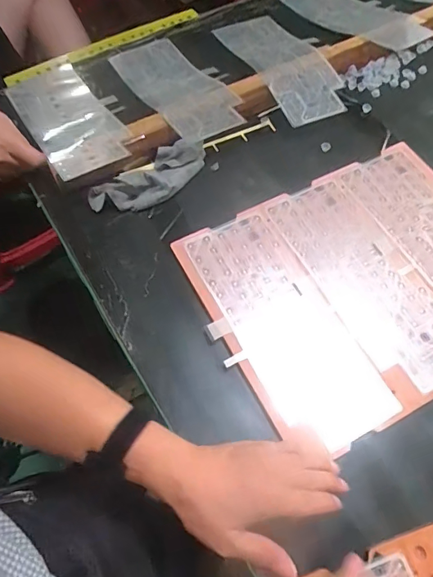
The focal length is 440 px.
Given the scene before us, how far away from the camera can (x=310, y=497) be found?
37.1 centimetres

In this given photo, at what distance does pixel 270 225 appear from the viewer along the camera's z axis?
581mm

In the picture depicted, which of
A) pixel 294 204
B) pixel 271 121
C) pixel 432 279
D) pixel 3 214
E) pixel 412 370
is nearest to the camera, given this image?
pixel 412 370

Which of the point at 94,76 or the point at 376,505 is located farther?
the point at 94,76

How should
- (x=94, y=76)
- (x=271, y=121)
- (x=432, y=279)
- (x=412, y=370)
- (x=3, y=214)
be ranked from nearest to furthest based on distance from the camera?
(x=412, y=370) → (x=432, y=279) → (x=271, y=121) → (x=94, y=76) → (x=3, y=214)

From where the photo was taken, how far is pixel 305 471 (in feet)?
1.28

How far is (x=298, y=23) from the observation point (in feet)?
2.72

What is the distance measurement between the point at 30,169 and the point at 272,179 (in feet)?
1.12

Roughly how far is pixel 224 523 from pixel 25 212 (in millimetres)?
1351

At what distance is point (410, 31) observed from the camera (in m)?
0.74

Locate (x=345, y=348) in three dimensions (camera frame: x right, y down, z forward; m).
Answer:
(0.146, 0.068, 0.495)

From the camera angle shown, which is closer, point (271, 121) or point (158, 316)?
point (158, 316)

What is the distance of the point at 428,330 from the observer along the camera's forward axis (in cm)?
50.7

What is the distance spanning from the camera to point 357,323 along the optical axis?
20.06 inches

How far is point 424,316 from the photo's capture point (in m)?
0.52

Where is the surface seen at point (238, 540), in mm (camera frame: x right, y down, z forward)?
(18, 199, 346)

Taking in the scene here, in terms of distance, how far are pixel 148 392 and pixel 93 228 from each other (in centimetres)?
24.8

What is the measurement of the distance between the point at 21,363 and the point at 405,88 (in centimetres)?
71.1

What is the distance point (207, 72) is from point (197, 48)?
113 millimetres

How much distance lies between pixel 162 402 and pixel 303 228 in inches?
11.33

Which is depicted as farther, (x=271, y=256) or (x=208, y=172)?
(x=208, y=172)

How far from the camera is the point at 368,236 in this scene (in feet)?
1.87

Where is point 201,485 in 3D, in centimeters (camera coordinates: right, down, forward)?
(-1.2, 16.1, 35.8)
